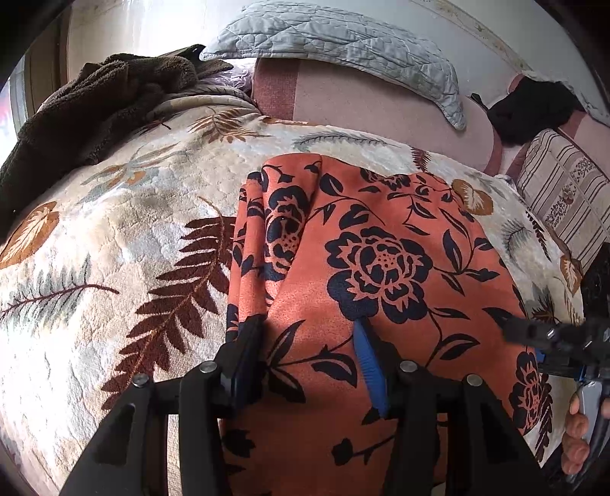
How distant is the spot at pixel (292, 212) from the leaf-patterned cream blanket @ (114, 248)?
They're about 149 mm apart.
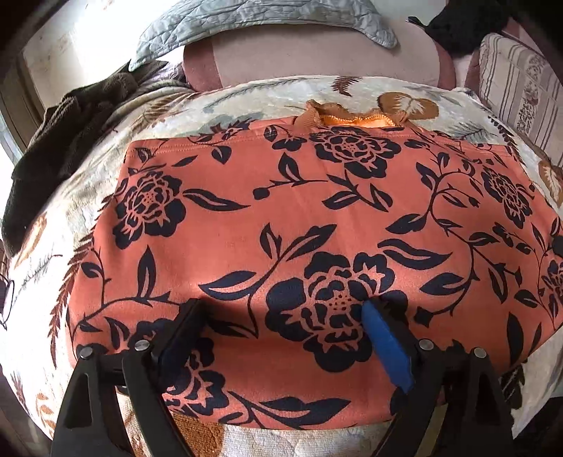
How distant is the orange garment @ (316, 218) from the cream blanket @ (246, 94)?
They're about 330 mm apart.
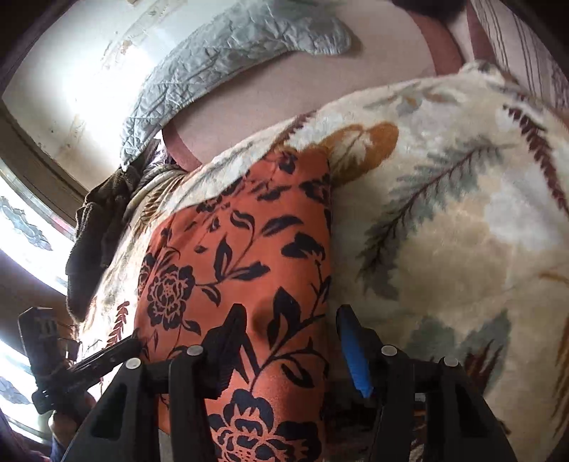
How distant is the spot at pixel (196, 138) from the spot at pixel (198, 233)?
They're about 390 mm apart.
